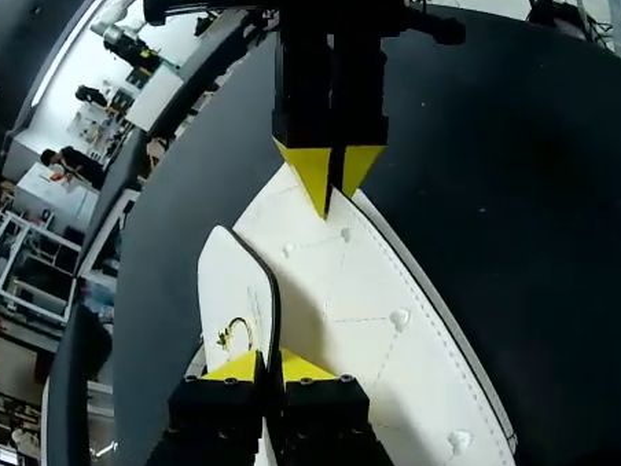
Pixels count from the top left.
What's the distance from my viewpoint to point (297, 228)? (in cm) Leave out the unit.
15.4

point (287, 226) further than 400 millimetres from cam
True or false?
False.

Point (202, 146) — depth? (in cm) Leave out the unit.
49.8

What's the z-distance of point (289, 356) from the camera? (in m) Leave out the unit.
0.103

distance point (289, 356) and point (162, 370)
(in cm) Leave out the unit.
25.4

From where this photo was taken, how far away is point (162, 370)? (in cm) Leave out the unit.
27.2

